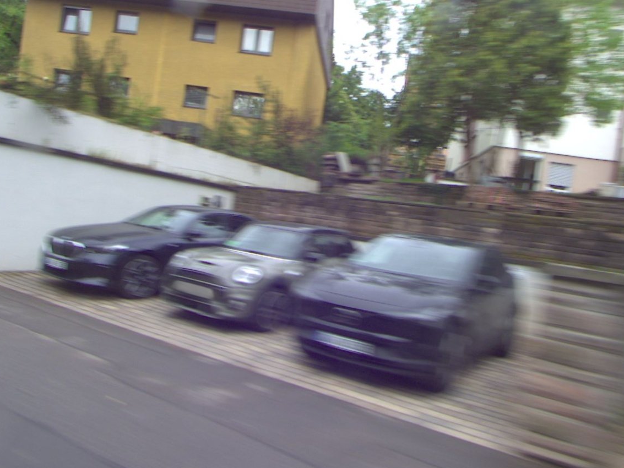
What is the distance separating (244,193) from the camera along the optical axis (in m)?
13.7

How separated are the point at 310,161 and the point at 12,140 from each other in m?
9.48

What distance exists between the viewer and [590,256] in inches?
368

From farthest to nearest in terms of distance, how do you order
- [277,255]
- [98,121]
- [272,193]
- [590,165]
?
[590,165] → [272,193] → [98,121] → [277,255]

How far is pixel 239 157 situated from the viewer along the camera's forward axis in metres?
14.4

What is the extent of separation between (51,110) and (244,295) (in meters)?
5.22

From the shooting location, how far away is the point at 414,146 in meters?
24.2

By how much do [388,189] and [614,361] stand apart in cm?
1258

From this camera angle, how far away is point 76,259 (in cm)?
801

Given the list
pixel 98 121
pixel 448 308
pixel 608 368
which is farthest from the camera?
pixel 98 121

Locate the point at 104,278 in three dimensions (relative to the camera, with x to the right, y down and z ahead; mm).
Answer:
(-3057, 627, 7937)

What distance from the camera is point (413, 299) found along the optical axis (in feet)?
17.7

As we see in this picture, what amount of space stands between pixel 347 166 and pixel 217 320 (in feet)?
35.4

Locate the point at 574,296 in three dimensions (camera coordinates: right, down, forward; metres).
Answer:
(1.87, 0.43, 3.93)

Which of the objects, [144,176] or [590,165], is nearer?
[144,176]

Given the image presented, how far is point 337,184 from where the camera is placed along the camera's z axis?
1722 centimetres

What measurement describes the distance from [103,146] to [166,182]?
5.31 ft

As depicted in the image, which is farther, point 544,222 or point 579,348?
point 544,222

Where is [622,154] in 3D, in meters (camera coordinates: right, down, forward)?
(12.31, -3.01, 21.91)

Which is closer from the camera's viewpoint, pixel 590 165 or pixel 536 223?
pixel 536 223

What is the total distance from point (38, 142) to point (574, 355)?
926cm

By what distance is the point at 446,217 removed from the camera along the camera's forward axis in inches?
424

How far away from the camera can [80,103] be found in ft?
34.3
